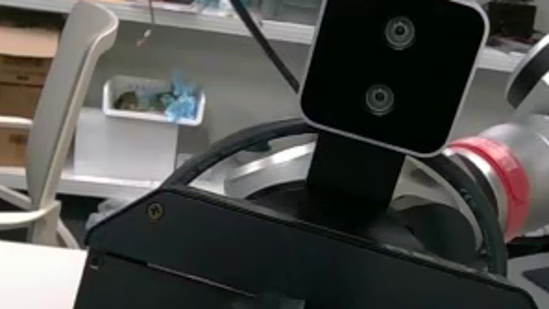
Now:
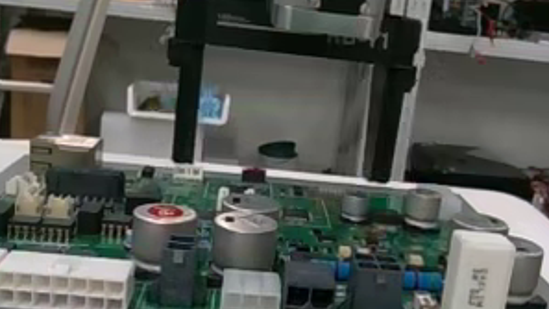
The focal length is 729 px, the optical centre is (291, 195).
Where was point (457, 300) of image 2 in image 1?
out of view
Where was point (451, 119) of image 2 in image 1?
hidden
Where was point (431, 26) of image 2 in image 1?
hidden
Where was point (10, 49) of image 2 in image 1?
out of view
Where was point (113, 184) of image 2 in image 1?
out of view
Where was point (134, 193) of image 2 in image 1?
out of view
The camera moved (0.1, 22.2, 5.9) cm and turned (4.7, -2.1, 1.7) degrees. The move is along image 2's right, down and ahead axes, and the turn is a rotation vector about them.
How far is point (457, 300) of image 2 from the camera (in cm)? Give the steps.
In image 1: out of view, so can't triangulate
Depth ≈ 18.4 cm
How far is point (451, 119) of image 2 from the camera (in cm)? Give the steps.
In image 1: hidden, so can't triangulate
Depth ≈ 293.7 cm
